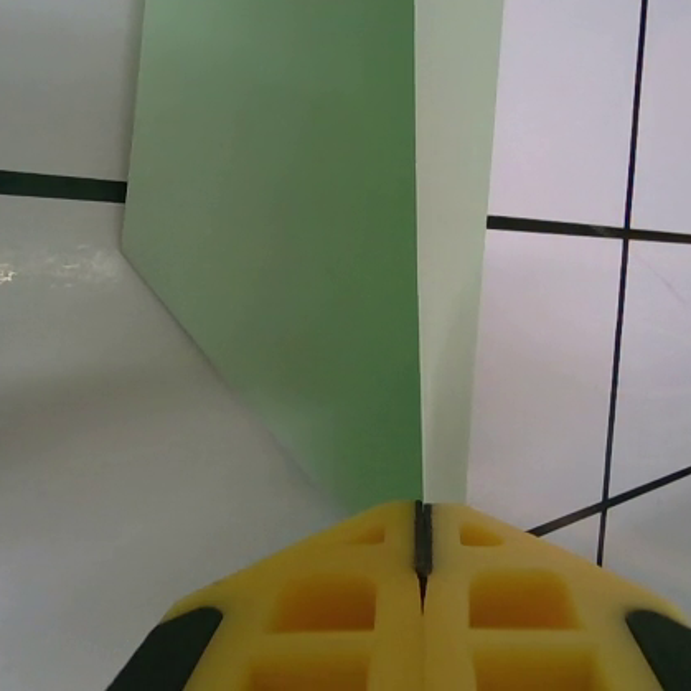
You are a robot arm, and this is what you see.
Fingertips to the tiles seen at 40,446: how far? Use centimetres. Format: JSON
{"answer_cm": 7.2}
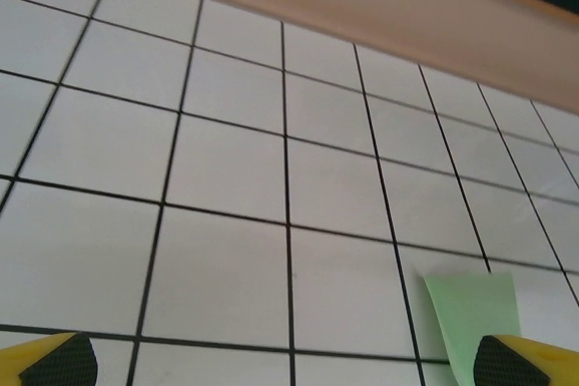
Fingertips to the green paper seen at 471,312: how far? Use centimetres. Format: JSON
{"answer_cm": 29.4}
